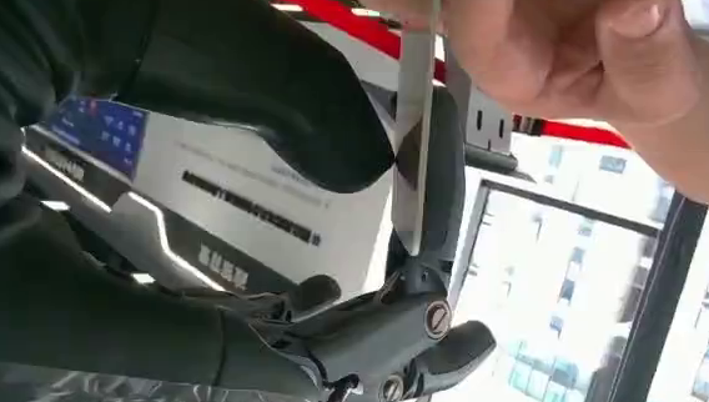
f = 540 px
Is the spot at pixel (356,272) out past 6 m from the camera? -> no
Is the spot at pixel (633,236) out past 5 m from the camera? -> no
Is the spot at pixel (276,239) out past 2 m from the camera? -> yes
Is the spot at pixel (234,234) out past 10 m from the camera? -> no
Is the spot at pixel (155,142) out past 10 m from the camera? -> no
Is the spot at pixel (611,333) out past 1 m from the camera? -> yes
